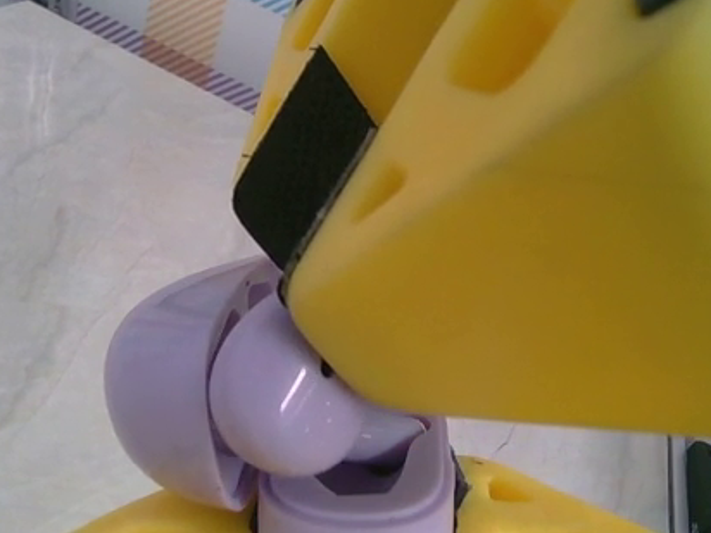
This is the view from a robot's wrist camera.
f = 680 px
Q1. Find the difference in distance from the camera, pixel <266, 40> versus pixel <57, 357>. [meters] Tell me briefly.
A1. Pixel <266, 40> is farther by 0.321 meters.

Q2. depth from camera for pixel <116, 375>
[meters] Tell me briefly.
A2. Pixel <116, 375> sits about 0.066 meters away.

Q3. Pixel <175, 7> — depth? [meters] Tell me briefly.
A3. It's roughly 0.720 meters from the lens.

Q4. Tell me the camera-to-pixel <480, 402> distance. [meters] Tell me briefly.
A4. 0.055 meters.

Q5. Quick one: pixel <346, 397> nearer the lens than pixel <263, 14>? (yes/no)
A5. Yes.

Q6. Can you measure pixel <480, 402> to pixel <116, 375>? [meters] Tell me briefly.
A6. approx 0.035 meters

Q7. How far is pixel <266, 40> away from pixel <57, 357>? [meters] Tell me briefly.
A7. Roughly 0.438 meters in a straight line.

